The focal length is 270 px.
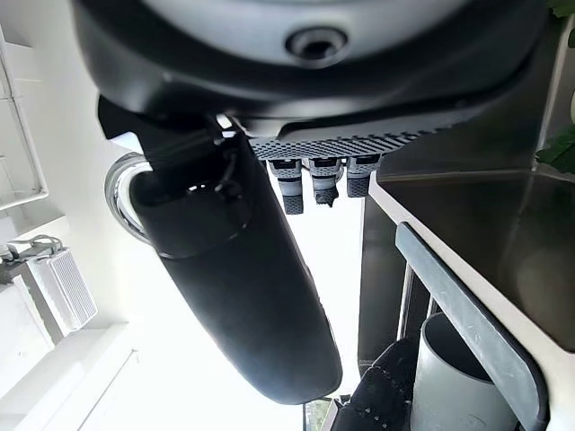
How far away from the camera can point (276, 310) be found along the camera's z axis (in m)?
0.07

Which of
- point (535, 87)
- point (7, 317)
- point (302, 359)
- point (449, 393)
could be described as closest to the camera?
point (302, 359)

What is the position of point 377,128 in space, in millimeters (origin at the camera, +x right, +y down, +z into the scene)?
(21, -22, 61)

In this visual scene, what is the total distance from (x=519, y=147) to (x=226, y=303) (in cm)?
40.1

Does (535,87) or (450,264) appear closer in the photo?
(450,264)

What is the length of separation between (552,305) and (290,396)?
127 mm

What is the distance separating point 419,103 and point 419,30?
1.5 centimetres

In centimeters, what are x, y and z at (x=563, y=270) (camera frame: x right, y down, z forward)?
(15.0, 2.5, 14.5)

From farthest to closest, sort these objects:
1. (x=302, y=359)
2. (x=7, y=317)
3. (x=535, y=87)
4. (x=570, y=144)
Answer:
(x=7, y=317) → (x=535, y=87) → (x=570, y=144) → (x=302, y=359)

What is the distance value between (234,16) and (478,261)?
0.611 feet

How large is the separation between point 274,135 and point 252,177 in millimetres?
11

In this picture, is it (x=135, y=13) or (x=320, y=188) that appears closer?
(x=135, y=13)

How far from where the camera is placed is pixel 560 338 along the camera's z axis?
0.10 meters

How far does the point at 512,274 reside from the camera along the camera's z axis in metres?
0.15

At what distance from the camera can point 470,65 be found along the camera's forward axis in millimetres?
45

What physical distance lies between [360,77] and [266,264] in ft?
0.14

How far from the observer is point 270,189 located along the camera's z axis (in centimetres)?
6.5

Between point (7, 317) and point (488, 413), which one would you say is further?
point (7, 317)

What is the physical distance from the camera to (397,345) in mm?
314

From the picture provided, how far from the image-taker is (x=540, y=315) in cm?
11.7

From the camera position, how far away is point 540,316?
11.7 cm

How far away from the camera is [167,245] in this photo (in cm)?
5.9

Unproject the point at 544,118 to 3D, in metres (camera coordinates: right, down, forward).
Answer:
(0.293, -0.121, 0.305)
